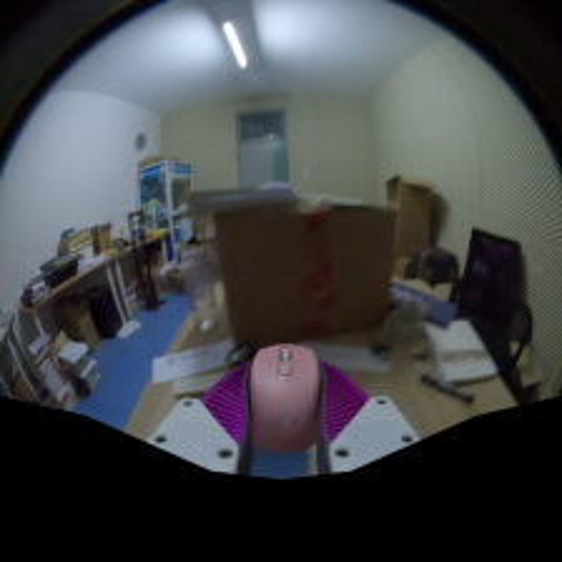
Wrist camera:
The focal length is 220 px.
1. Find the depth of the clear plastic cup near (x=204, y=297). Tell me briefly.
55.9 cm.
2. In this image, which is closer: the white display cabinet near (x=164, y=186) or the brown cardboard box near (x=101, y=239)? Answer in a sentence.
The brown cardboard box is nearer the lens.
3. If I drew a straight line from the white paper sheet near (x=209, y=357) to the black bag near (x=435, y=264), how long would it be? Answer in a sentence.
I get 180.2 cm.
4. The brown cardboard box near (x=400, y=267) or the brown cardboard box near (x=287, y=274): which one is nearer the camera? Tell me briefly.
The brown cardboard box near (x=287, y=274), I think.
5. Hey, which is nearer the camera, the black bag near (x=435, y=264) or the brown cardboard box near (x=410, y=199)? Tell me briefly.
Should be the black bag.
